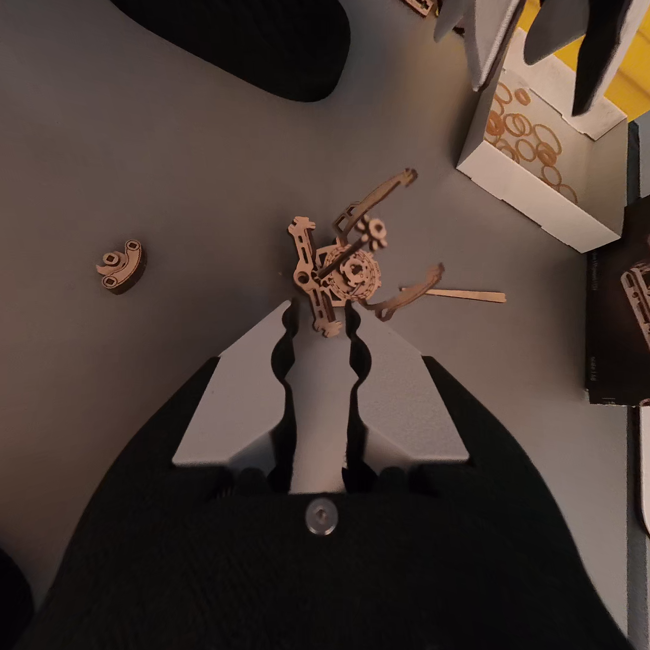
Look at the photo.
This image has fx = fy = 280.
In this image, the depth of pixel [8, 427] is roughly 0.133 meters.
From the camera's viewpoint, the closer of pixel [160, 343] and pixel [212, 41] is pixel [160, 343].
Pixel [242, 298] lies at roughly 0.179 meters from the camera.
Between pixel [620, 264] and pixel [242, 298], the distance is 0.346 meters.
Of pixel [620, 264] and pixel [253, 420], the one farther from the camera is pixel [620, 264].
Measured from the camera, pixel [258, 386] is 0.083 meters away.
